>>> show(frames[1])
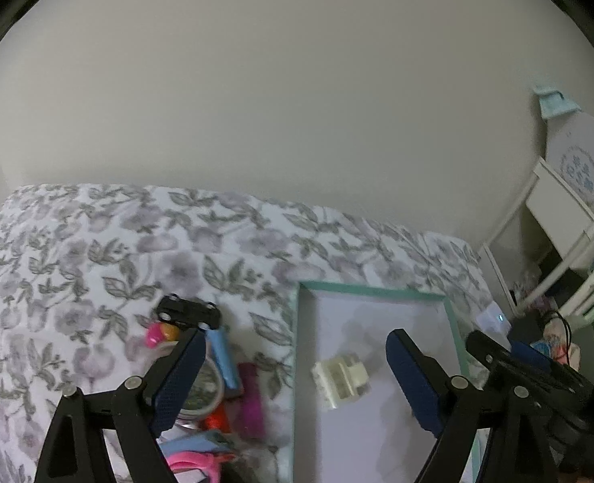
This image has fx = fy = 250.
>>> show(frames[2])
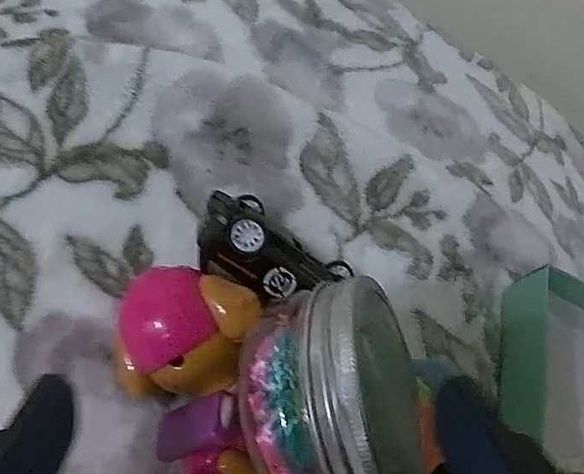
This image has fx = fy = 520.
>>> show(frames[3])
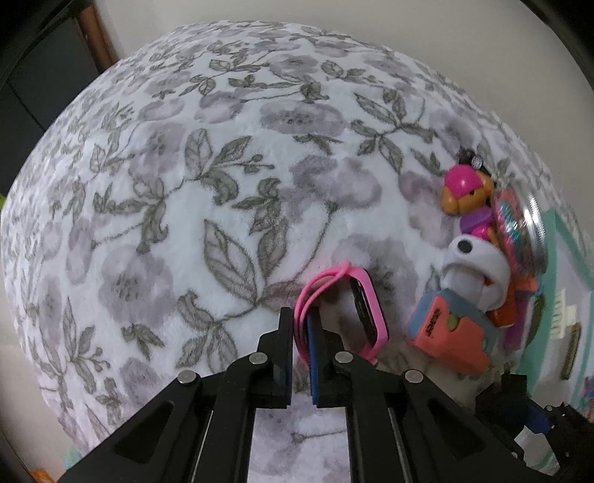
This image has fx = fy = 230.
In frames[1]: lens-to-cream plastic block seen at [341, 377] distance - 22 cm
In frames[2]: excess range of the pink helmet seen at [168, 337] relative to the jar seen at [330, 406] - 3 cm
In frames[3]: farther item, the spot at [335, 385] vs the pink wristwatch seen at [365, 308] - the pink wristwatch seen at [365, 308]
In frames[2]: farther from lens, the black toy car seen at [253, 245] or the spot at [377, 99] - the spot at [377, 99]
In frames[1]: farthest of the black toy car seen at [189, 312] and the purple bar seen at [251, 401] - the black toy car
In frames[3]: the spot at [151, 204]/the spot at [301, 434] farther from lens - the spot at [151, 204]
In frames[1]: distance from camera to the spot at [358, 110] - 36 cm
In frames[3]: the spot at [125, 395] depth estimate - 11 cm
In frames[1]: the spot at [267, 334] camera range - 27 cm
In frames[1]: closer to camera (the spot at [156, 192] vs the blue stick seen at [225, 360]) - the blue stick seen at [225, 360]
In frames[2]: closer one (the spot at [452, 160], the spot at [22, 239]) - the spot at [22, 239]
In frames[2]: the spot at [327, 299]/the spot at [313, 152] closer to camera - the spot at [327, 299]
